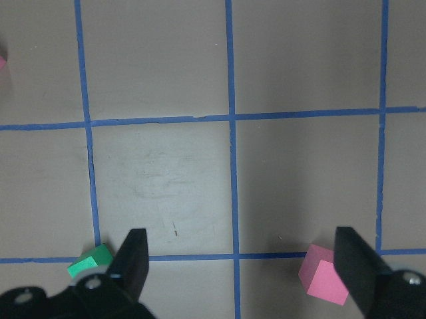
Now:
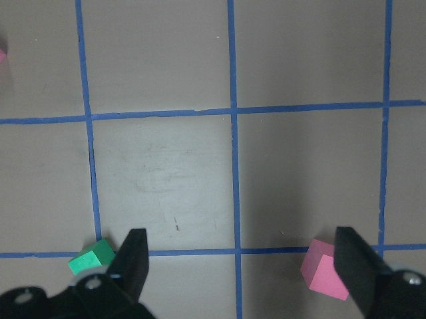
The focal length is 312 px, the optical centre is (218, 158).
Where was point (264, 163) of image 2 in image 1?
[262, 168]
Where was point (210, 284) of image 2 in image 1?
[209, 289]
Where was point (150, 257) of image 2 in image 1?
[149, 261]
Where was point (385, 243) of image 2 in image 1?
[382, 248]
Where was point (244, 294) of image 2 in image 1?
[243, 299]
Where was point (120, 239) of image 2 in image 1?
[119, 244]
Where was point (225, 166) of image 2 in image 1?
[223, 172]
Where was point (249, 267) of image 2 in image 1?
[248, 272]
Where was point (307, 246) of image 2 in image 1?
[305, 251]
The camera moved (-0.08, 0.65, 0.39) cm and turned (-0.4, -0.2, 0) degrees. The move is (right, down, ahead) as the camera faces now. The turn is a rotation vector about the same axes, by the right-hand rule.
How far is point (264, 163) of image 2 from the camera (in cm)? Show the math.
Match in image 1: (262, 168)
Lens distortion: small
Corrected for the turn = (262, 168) rotated by (0.4, 0.2, 0) degrees = (263, 166)
Shift in y = 166 − 163 = 3 px, too small to triangulate
Depth by eye ≈ 50.7 cm
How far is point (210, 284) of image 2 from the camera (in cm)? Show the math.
Match in image 1: (209, 289)
Lens distortion: small
Corrected for the turn = (209, 289) rotated by (0.4, 0.2, 0) degrees = (210, 286)
Shift in y = 286 − 284 = 2 px, too small to triangulate
Depth by eye ≈ 54.1 cm
